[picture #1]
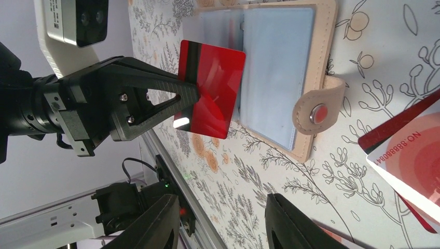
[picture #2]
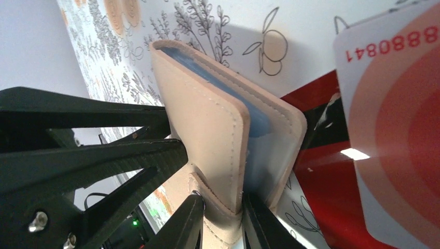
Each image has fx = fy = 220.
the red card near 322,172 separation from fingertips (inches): 2
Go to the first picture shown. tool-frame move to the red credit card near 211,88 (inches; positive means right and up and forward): (-1, +1, +5)
